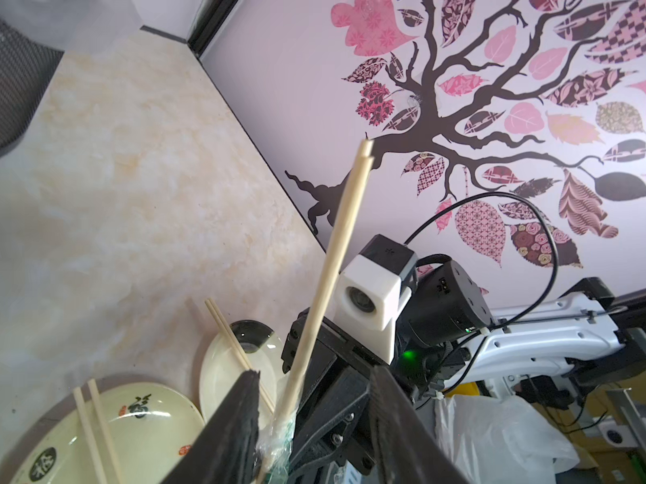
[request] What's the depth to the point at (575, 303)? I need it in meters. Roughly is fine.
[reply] 0.32
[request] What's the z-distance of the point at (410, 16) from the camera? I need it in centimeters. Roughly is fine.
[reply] 54
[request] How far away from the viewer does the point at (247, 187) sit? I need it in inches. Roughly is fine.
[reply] 22
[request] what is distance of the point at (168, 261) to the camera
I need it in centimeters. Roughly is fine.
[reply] 35
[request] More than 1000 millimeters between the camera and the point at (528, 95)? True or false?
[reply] False.
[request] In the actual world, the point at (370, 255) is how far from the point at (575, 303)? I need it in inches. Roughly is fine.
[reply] 12
